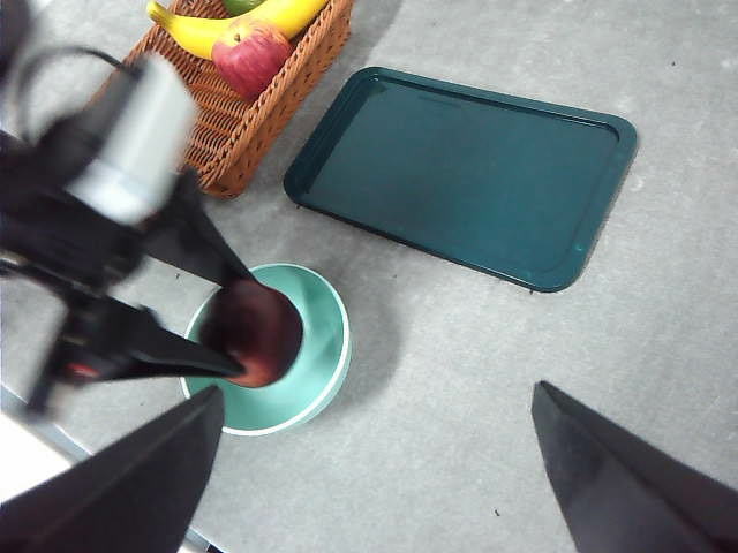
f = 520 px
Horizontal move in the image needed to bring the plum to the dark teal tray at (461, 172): right.
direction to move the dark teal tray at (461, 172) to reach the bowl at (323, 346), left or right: left
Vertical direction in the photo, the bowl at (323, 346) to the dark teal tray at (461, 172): up.
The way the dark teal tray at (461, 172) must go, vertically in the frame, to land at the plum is down.
